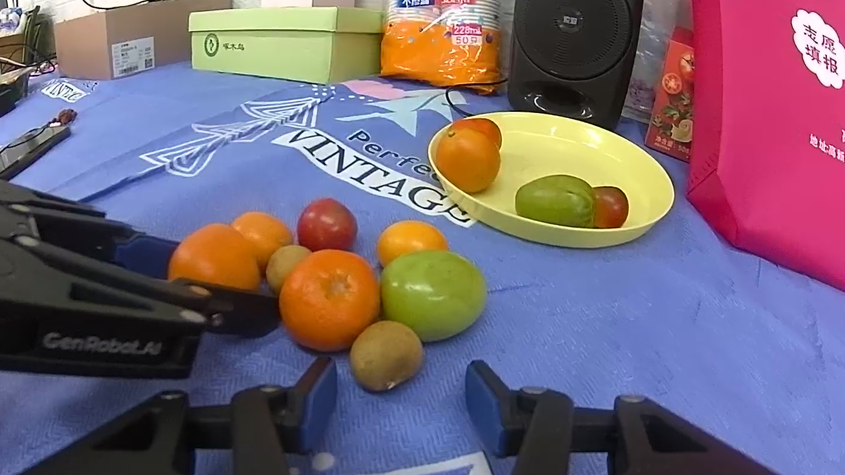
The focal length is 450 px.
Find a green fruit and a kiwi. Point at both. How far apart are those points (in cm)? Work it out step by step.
Green fruit: pixel (550, 199), depth: about 26.9 cm
Kiwi: pixel (386, 354), depth: about 16.5 cm
Difference in the image plane: about 12.4 cm
Depth difference = 26.9 - 16.5 = 10.4 cm
Total distance = sqrt(difference in the image plane^2 + depth difference^2) = sqrt(12.4^2 + 10.4^2) = 16.2 cm
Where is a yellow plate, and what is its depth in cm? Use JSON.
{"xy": [540, 144], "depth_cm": 39.6}
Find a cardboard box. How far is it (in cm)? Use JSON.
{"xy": [292, 43], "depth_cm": 54.0}
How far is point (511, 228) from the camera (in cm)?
27.7
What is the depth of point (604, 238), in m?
0.26
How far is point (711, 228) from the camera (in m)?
0.30
